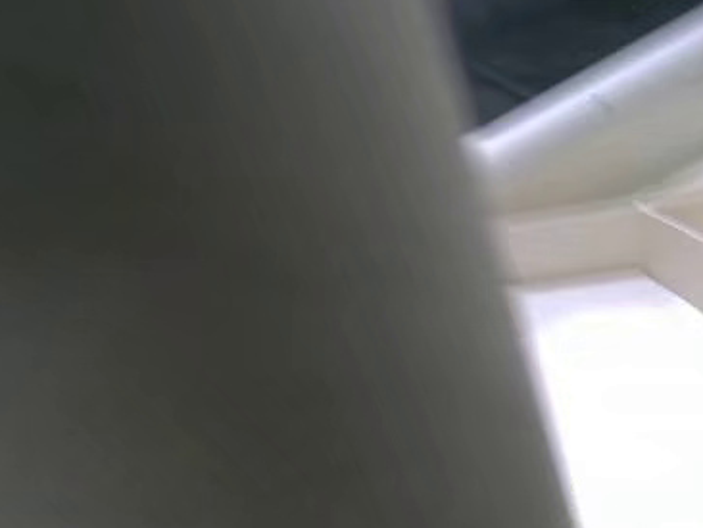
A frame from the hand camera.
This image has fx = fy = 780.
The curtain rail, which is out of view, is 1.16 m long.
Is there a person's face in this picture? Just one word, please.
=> No
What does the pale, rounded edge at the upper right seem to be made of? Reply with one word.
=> Plastic
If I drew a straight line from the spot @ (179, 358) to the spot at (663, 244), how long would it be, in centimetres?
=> Approximately 28.4 cm.
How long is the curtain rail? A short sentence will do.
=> The curtain rail is 1.16 m long.
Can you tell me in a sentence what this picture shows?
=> A blurry dark grey shape fills the left side, with a pale rounded edge, cream-coloured surfaces, a bright white area and a patch of black material on the right.
